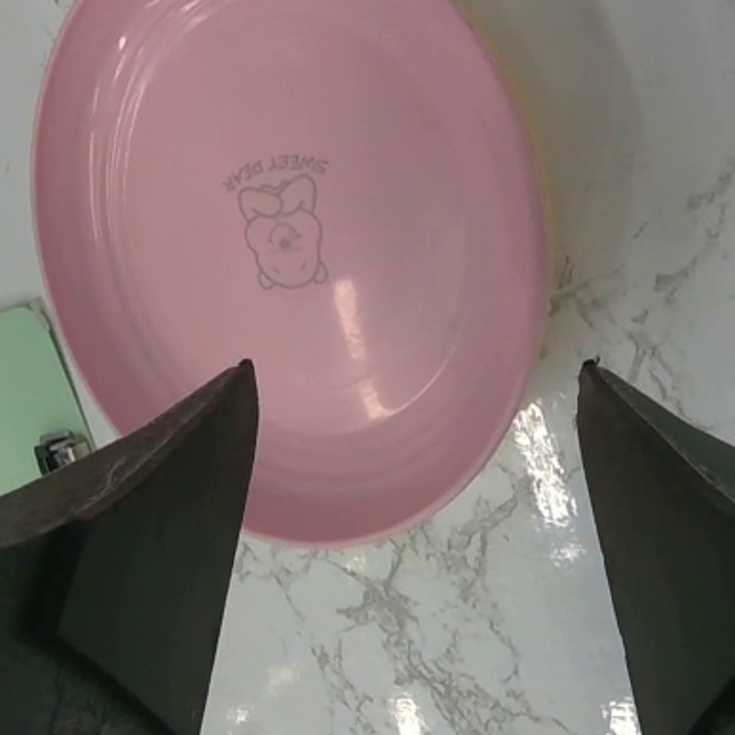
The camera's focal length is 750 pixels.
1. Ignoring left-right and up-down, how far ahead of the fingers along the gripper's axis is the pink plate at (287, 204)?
It's 104 mm.
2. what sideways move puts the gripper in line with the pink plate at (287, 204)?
My estimate is 44 mm left.
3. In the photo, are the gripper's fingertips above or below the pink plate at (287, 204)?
In the photo, the gripper's fingertips are below the pink plate at (287, 204).
